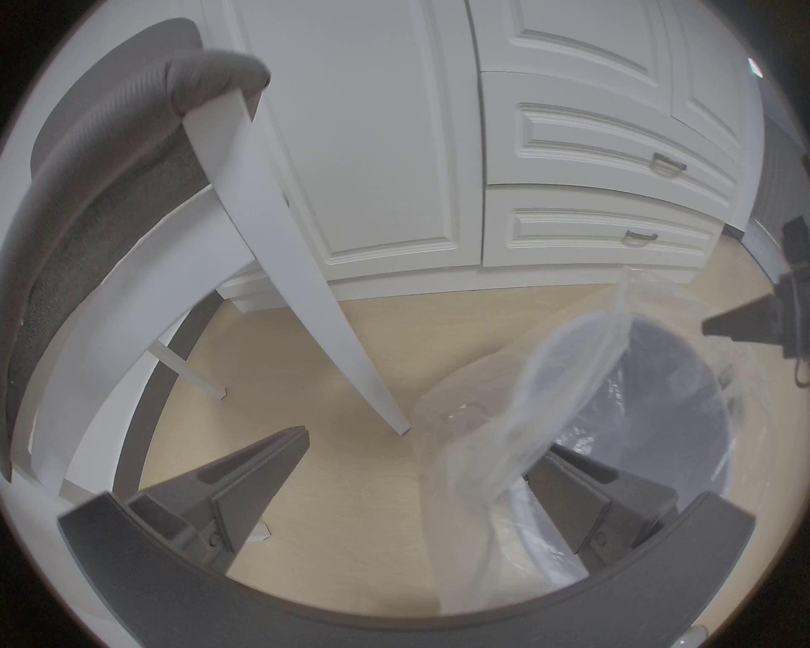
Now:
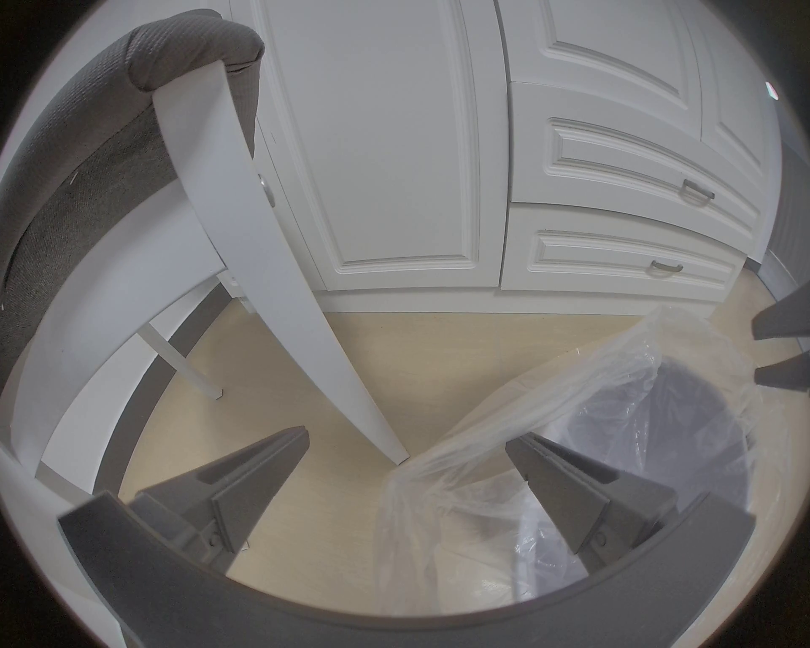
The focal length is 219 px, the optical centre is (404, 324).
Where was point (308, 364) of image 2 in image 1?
[321, 335]
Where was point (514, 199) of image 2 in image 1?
[489, 181]
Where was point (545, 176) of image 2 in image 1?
[517, 158]
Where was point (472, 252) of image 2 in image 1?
[453, 233]
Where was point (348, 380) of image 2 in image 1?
[354, 348]
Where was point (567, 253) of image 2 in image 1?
[543, 228]
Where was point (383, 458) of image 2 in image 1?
[387, 432]
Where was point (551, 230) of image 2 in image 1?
[526, 208]
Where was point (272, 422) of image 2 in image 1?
[278, 413]
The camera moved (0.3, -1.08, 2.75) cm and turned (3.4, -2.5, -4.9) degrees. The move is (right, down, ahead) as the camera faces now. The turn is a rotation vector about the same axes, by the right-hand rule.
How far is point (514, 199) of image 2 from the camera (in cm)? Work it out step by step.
Match in image 1: (489, 181)
Lens distortion: too large to triangulate
Depth by eye ≈ 29.7 cm
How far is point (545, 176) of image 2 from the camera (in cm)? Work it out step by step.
Match in image 1: (517, 158)
Lens distortion: too large to triangulate
Depth by eye ≈ 25.6 cm
